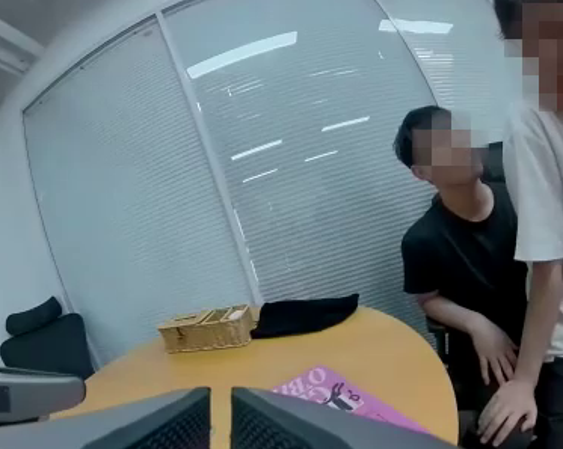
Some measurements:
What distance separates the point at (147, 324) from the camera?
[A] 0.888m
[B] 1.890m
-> A
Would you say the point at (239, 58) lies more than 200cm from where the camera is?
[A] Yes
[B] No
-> B
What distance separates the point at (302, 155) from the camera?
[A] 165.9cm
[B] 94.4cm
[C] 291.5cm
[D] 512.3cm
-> B
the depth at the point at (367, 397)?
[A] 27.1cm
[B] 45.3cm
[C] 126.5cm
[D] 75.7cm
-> A
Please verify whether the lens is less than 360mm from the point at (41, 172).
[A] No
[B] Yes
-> A
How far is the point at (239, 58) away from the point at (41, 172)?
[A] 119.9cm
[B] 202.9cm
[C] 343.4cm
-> A
